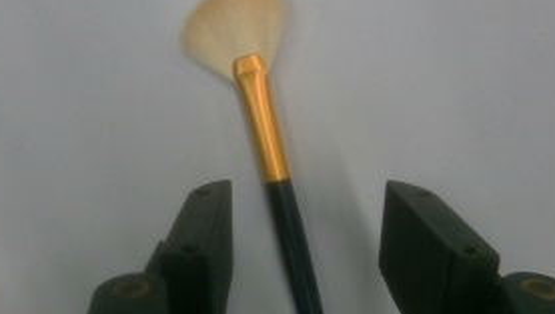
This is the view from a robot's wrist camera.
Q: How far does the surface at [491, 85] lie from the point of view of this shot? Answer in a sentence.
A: The distance from the camera to the surface at [491, 85] is 13.3 cm.
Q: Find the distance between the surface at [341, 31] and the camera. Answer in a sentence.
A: Looking through the camera, the surface at [341, 31] is about 13.1 cm away.
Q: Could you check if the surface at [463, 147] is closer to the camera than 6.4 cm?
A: Nope
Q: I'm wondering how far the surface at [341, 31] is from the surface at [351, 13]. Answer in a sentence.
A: The surface at [351, 13] and the surface at [341, 31] are 0.6 cm apart.
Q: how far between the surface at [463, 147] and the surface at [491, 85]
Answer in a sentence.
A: The distance of the surface at [463, 147] from the surface at [491, 85] is about 2.0 cm.
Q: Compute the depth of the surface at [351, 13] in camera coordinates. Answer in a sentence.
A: The z-distance from the camera to the surface at [351, 13] is 13.1 cm.
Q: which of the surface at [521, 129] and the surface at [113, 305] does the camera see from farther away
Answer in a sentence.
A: Ranking the surface at [521, 129] and the surface at [113, 305] by depth, the farther comes out as the surface at [521, 129].
